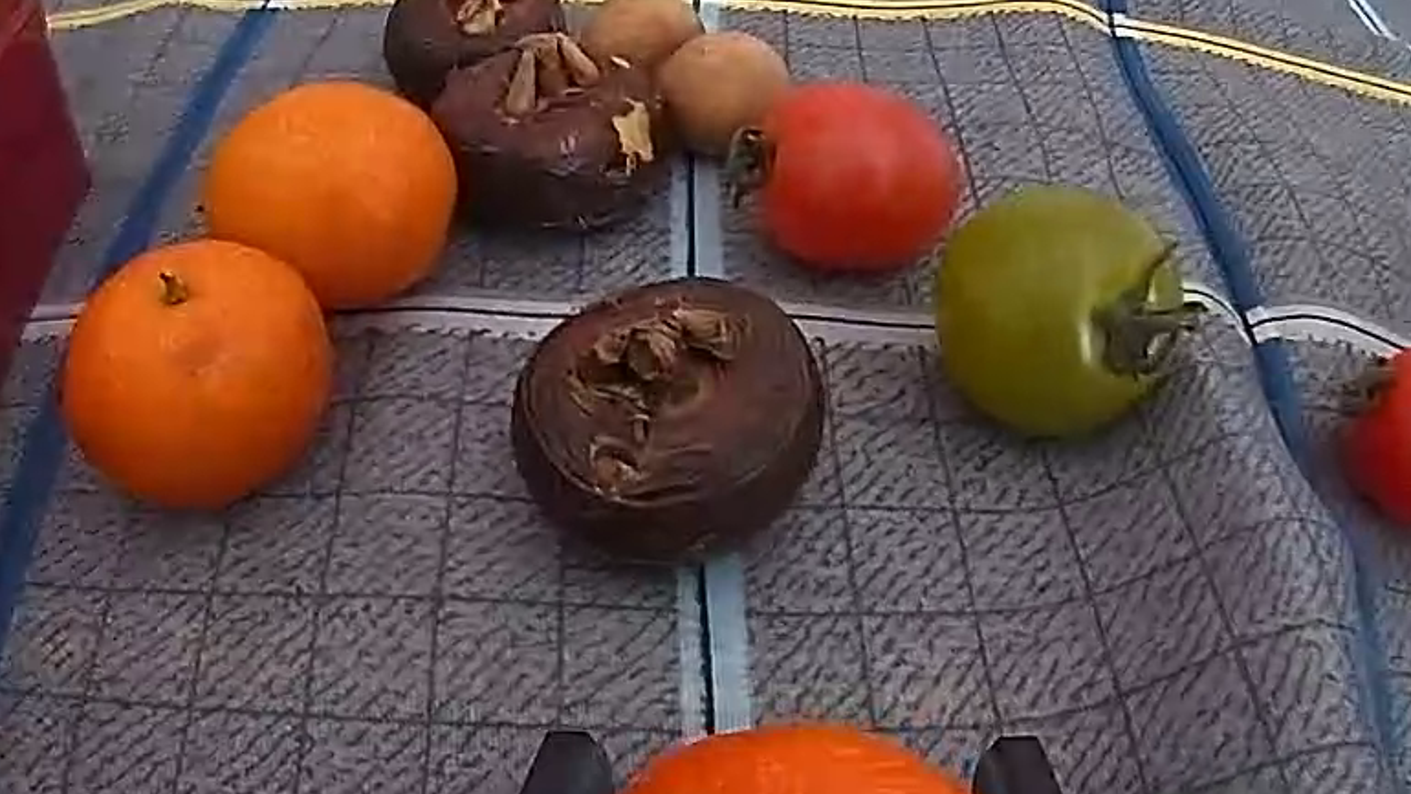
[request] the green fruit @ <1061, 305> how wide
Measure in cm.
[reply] Something like 3.5 centimeters.
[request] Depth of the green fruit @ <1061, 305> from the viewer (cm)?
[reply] About 15.0 centimeters.
